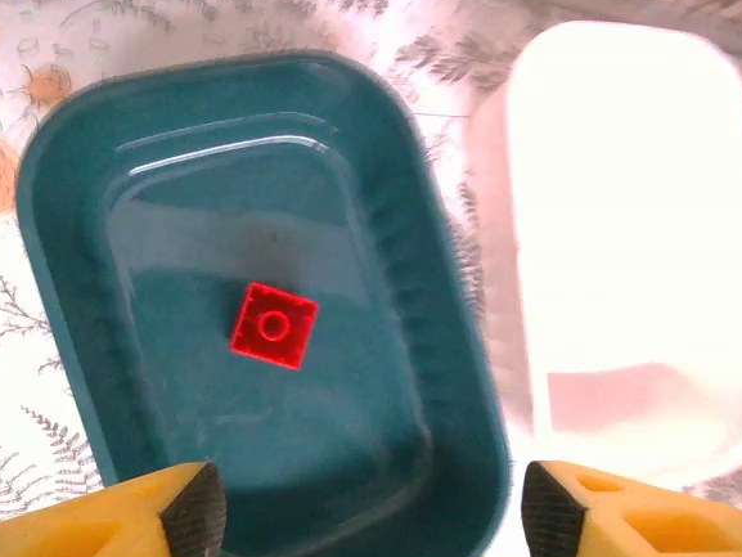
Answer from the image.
The way the dark teal container at (183, 185) must go, vertically in the frame, to land at the small red plastic lego brick at (274, 326) is down.
The gripper lines up with the small red plastic lego brick at (274, 326) by moving to the left.
Looking at the gripper, you'd find the dark teal container at (183, 185) off to the left in this shot.
